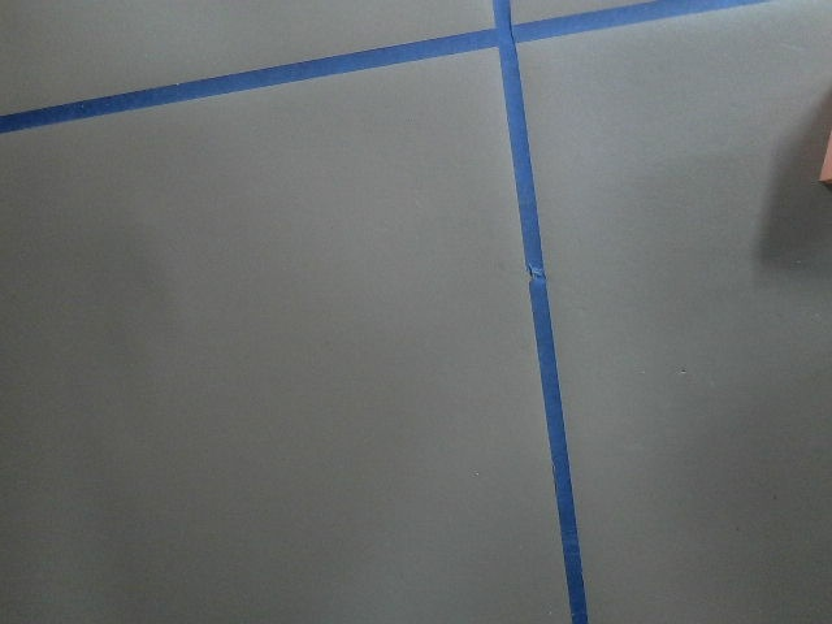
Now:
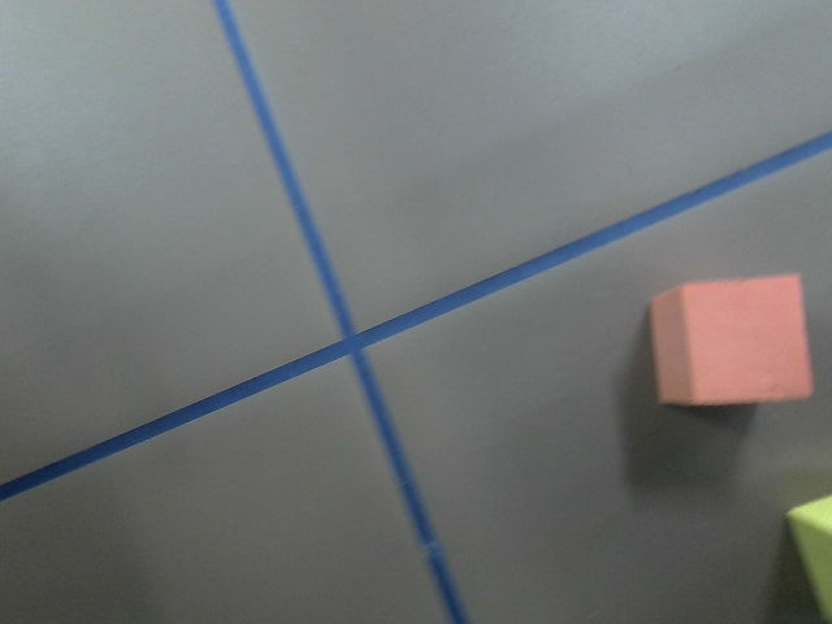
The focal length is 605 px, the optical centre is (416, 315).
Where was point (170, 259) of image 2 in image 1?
out of view
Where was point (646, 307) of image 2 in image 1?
out of view
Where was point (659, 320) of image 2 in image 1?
out of view
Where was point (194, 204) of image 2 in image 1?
out of view
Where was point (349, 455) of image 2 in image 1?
[472, 160]
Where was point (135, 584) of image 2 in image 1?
[213, 244]
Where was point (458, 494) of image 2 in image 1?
[578, 227]
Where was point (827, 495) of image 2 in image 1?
out of view
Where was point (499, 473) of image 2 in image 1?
[628, 215]
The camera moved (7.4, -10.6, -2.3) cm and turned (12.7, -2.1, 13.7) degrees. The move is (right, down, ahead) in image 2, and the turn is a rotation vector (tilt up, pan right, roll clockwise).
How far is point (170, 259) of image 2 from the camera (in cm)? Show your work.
Match in image 1: out of view, so can't triangulate
Estimated depth ≈ 40.6 cm
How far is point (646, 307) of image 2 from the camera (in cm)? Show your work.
Match in image 1: out of view, so can't triangulate
Estimated depth ≈ 37.4 cm
